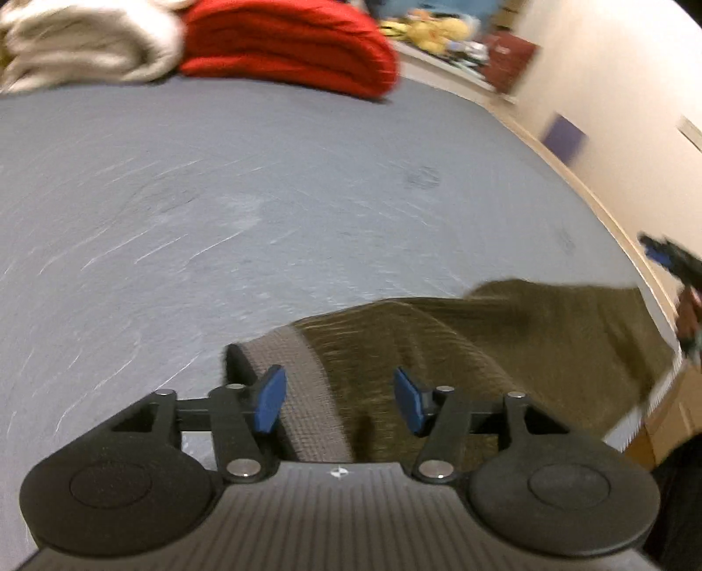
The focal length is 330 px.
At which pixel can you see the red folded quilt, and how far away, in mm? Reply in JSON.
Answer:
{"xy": [285, 44], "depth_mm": 571}

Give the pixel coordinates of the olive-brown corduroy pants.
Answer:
[482,337]

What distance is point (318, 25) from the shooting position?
53.8 centimetres

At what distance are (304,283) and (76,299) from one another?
0.691 feet

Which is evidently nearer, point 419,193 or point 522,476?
point 522,476

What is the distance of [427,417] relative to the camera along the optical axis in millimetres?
91

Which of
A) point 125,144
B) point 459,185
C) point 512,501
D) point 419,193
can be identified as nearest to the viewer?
point 512,501

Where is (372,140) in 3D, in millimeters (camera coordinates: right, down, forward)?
(55, -296, 583)

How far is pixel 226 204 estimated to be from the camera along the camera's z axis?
0.333m

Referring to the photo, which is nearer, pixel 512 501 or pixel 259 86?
pixel 512 501

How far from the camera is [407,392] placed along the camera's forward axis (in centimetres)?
10.8

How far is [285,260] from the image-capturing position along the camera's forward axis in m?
0.312

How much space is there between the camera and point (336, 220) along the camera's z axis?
1.241ft

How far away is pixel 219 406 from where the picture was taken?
0.087 m

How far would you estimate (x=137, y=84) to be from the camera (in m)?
0.482

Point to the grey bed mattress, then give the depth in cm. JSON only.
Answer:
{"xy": [263, 196], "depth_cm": 36.3}

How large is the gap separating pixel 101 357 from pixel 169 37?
64.4 centimetres

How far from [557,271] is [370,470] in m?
0.612

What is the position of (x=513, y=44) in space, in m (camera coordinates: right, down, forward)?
(0.888, -1.310, 1.164)

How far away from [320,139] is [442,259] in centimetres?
29.5
